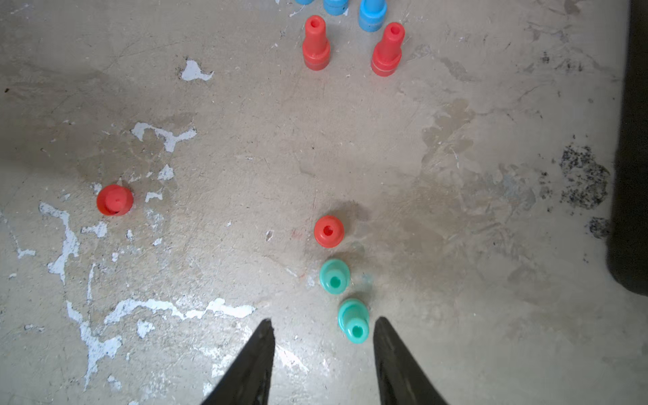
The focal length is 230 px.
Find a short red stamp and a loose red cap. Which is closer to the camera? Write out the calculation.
Short red stamp: at (328, 230), depth: about 17.8 cm
Loose red cap: at (115, 200), depth: about 20.6 cm
Comparison: 17.8 < 20.6
Answer: short red stamp
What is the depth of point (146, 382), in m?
0.191
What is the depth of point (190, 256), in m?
0.204
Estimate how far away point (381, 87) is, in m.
0.225
